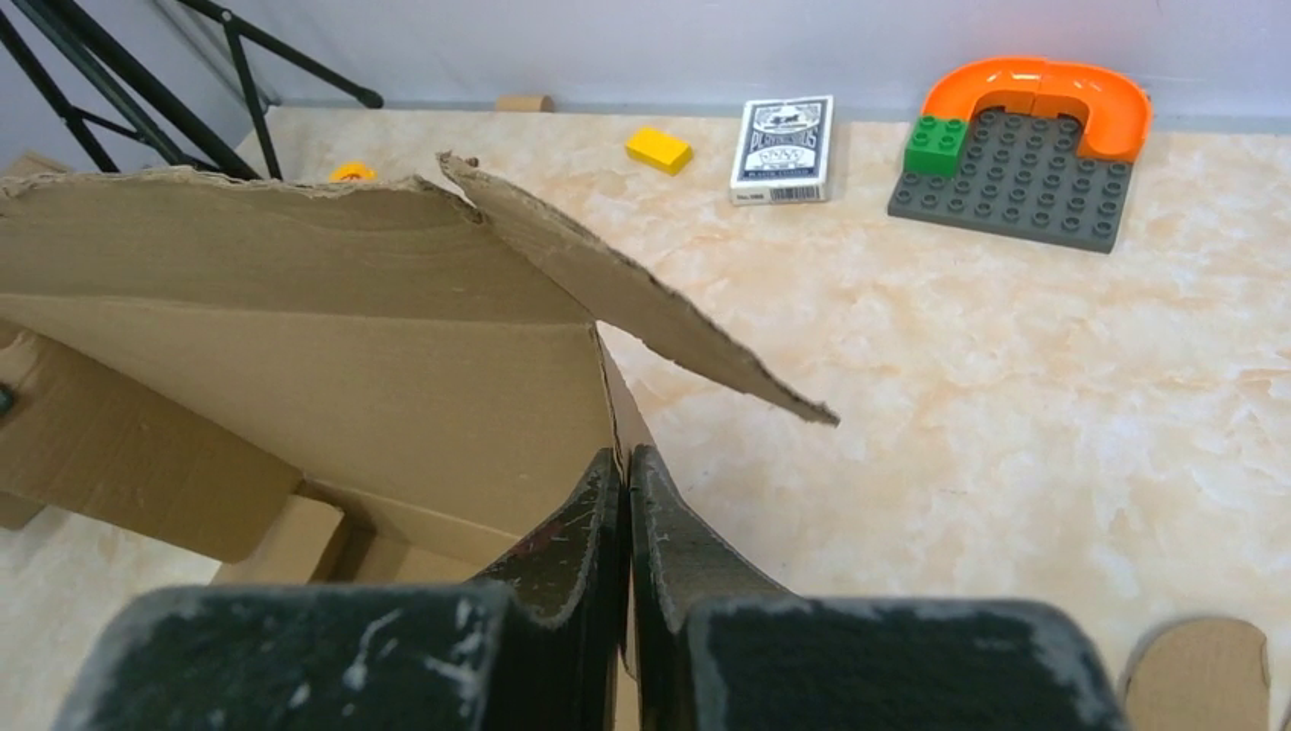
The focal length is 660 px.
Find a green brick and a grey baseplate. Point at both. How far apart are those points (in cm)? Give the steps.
Green brick: pixel (933, 145), depth ≈ 41.6 cm
Grey baseplate: pixel (1037, 194), depth ≈ 40.2 cm
Offset in the image plane ≈ 6.7 cm
Depth offset = 41.6 - 40.2 = 1.4 cm
Distance = √(offset in the image plane² + depth offset²) = √(6.7² + 1.4²) = 6.8 cm
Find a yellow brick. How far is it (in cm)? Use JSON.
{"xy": [656, 148], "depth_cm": 50.8}
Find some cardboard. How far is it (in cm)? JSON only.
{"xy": [1198, 676], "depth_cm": 26.7}
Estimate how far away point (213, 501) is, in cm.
31.6
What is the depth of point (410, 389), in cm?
19.5
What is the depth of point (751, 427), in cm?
37.8
